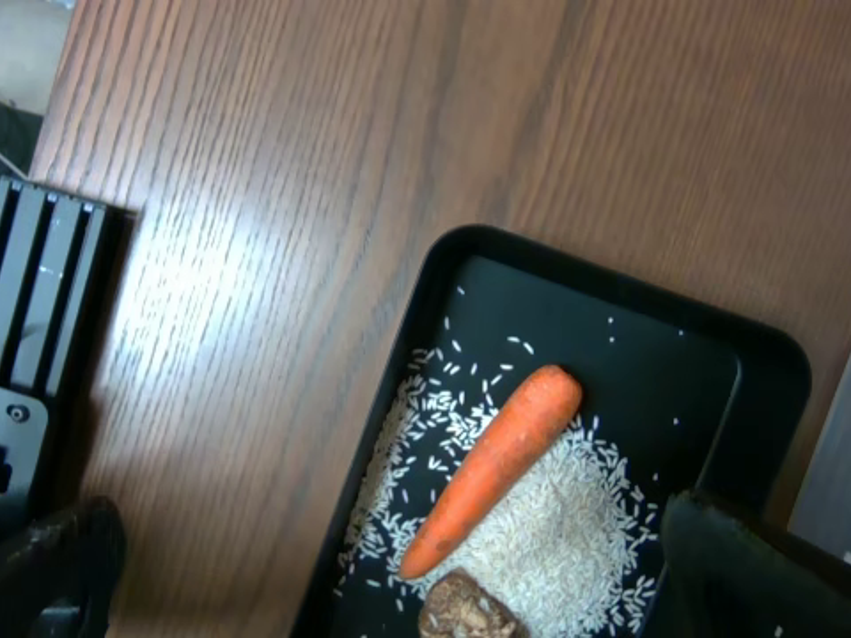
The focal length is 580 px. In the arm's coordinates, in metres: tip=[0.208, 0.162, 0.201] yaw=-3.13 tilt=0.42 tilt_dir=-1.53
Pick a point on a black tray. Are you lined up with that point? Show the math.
Black tray: pixel (695, 380)
Where the gripper would land: (397, 373)
Error right in the picture ≈ 0.156 m
Error up in the picture ≈ -0.003 m
Picture right, in the arm's axes = (cos(yaw), sin(yaw)) = (cos(-3.13), sin(-3.13)) = (-1.000, -0.012)
Picture up, in the arm's axes = (-sin(yaw), cos(yaw)) = (0.012, -1.000)
Move = error right · picture right + error up · picture up = 0.156 · (-1.000, -0.012) + (-0.003) · (0.012, -1.000) = (-0.156, 0.001) m
Target = tip + move = (0.208, 0.162) + (-0.156, 0.001) = (0.052, 0.163) m
Length of the move = √((-0.156)² + 0.001²) = 0.156 m
Lined up (within 0.02 m)? 0.156 ≥ 0.02, so no
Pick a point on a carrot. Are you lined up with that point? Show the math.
Carrot: pixel (529, 424)
Where the gripper would land: (397, 373)
Error right in the picture ≈ 0.064 m
Error up in the picture ≈ -0.022 m
Picture right, in the arm's axes = (cos(yaw), sin(yaw)) = (cos(-3.13), sin(-3.13)) = (-1.000, -0.012)
Picture up, in the arm's axes = (-sin(yaw), cos(yaw)) = (0.012, -1.000)
Move = error right · picture right + error up · picture up = 0.064 · (-1.000, -0.012) + (-0.022) · (0.012, -1.000) = (-0.064, 0.021) m
Target = tip + move = (0.208, 0.162) + (-0.064, 0.021) = (0.144, 0.183) m
Length of the move = √((-0.064)² + 0.021²) = 0.067 m
Lined up (within 0.02 m)? 0.067 ≥ 0.02, so no
